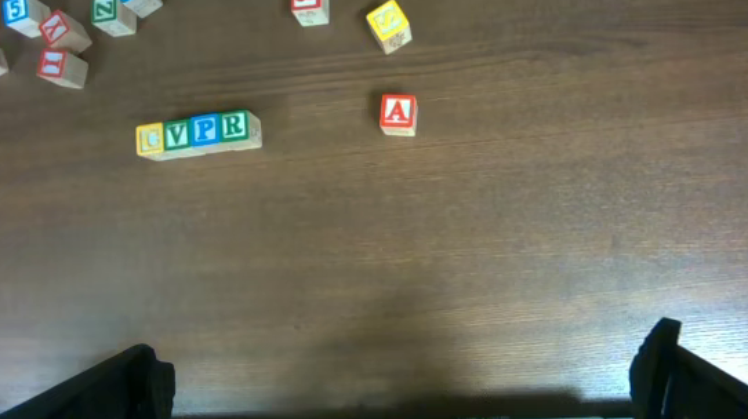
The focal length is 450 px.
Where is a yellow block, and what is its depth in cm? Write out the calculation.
Location: (387, 19)
Edges: (373, 28), (402, 11)
Apparent size = sqrt((402 - 373)^2 + (28 - 11)^2) = 34 px
Physical size ≈ 3.1 cm
Distance from the camera = focal length * physical size / apparent size = 450 * 3.1 / 34 = 41.0 cm
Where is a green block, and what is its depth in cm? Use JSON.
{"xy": [178, 133], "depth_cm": 44.0}
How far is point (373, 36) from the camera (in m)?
0.449
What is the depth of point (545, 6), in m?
0.425
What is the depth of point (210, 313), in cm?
44.9
